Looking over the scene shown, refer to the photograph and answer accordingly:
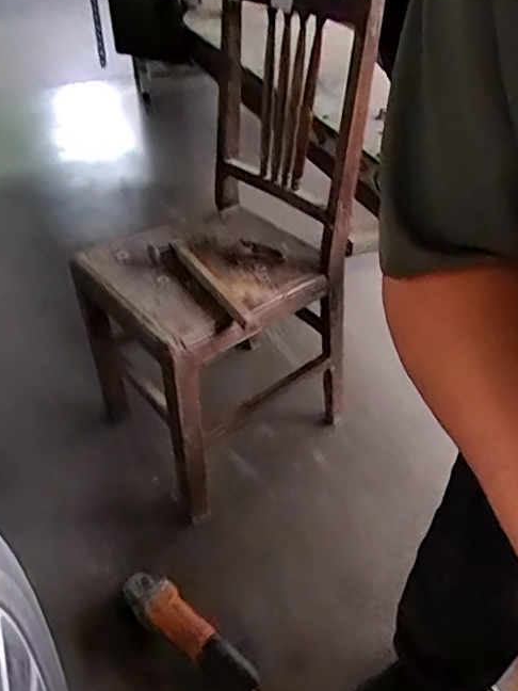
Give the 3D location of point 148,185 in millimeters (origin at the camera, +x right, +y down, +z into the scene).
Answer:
(-470, -684, 2543)

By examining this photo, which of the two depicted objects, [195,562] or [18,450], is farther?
[18,450]

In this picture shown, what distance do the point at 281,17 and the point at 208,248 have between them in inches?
16.18

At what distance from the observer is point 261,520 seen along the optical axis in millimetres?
1220

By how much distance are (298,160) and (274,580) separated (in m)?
0.790

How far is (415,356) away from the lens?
1.150 feet

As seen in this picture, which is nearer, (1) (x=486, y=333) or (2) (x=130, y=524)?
(1) (x=486, y=333)

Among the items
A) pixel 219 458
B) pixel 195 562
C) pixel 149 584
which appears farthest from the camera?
pixel 219 458

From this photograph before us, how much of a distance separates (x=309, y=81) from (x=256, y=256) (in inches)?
12.70

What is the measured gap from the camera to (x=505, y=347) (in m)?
0.291

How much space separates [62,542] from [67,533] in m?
0.018

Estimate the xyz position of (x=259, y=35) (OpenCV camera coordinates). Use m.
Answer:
(0.001, -0.826, 1.585)

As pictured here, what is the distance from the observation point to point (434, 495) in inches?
48.31

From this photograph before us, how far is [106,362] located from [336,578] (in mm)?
656

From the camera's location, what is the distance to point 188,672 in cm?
103.6

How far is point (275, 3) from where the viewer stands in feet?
3.217

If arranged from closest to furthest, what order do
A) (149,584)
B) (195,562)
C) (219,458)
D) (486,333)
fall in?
(486,333)
(149,584)
(195,562)
(219,458)

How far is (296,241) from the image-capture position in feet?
3.929

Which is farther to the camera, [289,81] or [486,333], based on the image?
[289,81]

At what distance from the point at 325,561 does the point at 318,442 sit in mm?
262

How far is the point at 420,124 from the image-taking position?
0.294 m

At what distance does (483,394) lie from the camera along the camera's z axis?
289 millimetres

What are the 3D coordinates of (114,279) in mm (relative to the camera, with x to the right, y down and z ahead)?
(-278, -126, 1154)
